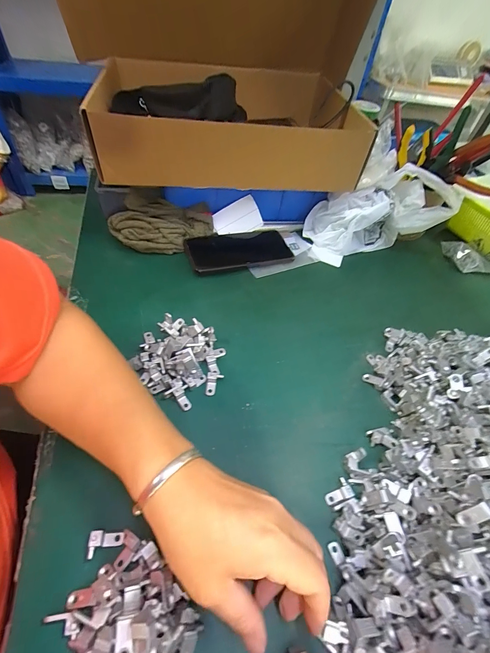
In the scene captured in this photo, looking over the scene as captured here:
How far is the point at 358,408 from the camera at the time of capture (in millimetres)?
334

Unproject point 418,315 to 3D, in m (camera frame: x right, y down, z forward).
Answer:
(0.247, -0.016, 0.434)

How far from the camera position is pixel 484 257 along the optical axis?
20.72 inches

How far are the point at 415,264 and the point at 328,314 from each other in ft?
0.71

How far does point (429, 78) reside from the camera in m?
1.42

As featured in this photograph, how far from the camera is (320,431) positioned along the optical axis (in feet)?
1.02

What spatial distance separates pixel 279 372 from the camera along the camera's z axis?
0.35 metres

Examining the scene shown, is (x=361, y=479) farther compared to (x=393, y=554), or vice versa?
(x=361, y=479)

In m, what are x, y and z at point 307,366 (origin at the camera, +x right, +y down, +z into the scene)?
(0.074, 0.048, 0.360)

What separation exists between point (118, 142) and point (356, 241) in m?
0.37

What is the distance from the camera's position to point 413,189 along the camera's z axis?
1.511ft

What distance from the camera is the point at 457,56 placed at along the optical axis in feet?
5.12

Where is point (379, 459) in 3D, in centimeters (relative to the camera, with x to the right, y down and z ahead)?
(13.3, 13.2, 30.2)

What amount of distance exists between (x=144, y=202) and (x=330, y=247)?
0.30 metres

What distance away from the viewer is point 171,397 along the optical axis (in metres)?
0.32

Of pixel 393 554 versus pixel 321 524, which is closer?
pixel 393 554

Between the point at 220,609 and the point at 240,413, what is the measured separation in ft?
0.51

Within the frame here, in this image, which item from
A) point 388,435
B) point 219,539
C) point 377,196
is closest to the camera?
point 219,539

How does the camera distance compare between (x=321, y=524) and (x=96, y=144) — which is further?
(x=96, y=144)

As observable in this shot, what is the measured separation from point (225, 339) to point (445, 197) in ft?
1.29

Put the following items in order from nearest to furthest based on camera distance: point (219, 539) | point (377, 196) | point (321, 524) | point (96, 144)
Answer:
point (219, 539) → point (321, 524) → point (96, 144) → point (377, 196)

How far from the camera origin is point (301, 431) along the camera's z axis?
12.20 inches

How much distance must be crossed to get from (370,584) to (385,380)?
19.2 cm
